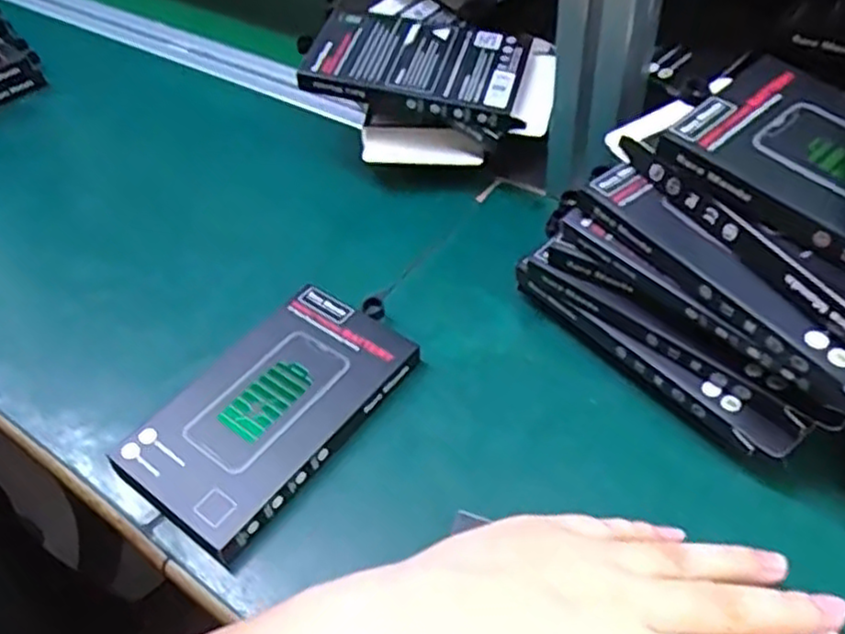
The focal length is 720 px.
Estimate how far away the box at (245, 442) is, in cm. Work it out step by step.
Opposite edges: (367, 306), (167, 517)
Physical size ≈ 13.6 cm
Size in the image = √((367 - 167)² + (517 - 306)²) = 291 px
Distance from the camera = focal length × physical size / size in the image = 720 × 13.6 / 291 = 33.6 cm
